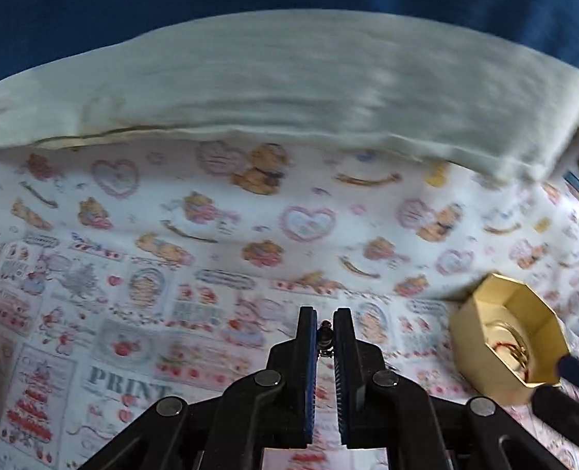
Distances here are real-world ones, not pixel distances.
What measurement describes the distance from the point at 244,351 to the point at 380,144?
158 millimetres

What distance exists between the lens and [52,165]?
0.564 ft

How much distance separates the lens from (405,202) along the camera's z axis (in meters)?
0.197

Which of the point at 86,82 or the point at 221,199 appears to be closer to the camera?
the point at 86,82

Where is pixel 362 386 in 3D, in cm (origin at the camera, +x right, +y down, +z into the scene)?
(2.0, 4.2, 7.9)

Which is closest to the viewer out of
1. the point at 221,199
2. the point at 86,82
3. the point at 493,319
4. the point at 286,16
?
the point at 286,16

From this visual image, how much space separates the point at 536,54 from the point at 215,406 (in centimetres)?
13.6

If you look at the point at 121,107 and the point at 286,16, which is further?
the point at 121,107

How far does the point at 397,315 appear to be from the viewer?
24.8cm

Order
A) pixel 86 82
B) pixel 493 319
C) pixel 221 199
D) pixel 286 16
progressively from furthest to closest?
1. pixel 493 319
2. pixel 221 199
3. pixel 86 82
4. pixel 286 16

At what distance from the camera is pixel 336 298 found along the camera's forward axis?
0.812 ft

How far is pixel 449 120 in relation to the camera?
82 millimetres

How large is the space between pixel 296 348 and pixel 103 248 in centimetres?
20.3

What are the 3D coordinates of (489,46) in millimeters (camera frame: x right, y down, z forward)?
(53, -52, 63)

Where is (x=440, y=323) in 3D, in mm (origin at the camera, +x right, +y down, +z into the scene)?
(133, 80, 251)

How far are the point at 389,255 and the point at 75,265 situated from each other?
0.249 m

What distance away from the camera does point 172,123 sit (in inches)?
4.02

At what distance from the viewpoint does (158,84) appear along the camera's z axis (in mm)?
93

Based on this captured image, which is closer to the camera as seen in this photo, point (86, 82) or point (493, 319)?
point (86, 82)

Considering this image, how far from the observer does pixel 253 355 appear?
19.6cm

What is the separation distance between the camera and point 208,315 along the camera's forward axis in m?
0.208

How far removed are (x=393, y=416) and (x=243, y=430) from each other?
37mm

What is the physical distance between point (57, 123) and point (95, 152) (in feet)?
0.198
